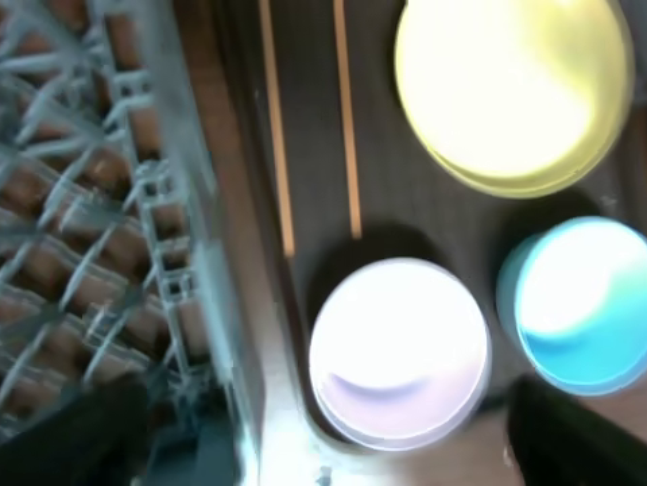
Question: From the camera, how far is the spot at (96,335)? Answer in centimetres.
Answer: It's roughly 28.6 cm from the lens.

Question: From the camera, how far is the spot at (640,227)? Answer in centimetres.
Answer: It's roughly 35.8 cm from the lens.

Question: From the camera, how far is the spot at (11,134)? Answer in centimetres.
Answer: It's roughly 27.1 cm from the lens.

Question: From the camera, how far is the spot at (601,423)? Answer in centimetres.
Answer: It's roughly 7.0 cm from the lens.

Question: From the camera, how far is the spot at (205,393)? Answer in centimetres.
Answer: It's roughly 29.3 cm from the lens.

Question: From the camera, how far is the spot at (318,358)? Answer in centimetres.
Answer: It's roughly 28.3 cm from the lens.

